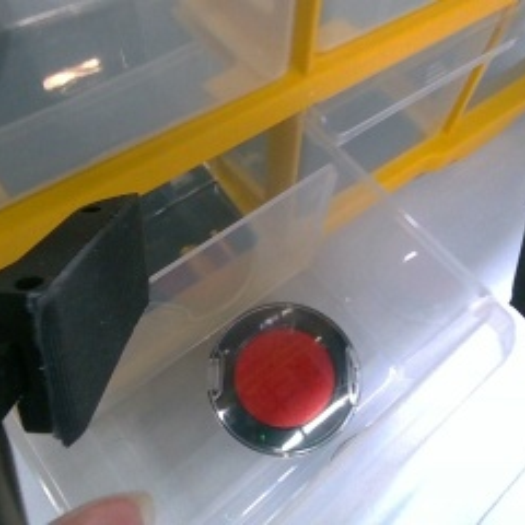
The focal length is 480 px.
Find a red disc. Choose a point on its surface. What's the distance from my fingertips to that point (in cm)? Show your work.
Where the fingertips would meet: at (323, 242), depth: about 10.8 cm
Red disc: at (283, 368), depth: about 19.0 cm
Forward = object depth - fingertip depth = 19.0 - 10.8 = 8.2 cm
Right of the fingertips: about -1.2 cm
Down from the fingertips: about 4.7 cm
Straight-line distance = sqrt(forward^2 + right^2 + down^2) = sqrt(8.2^2 + (-1.2)^2 + 4.7^2) = 9.5 cm
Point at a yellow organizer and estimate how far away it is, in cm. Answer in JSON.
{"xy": [281, 97], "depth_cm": 14.7}
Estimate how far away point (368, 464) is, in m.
0.208
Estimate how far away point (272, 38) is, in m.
0.135
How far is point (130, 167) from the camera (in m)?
0.129
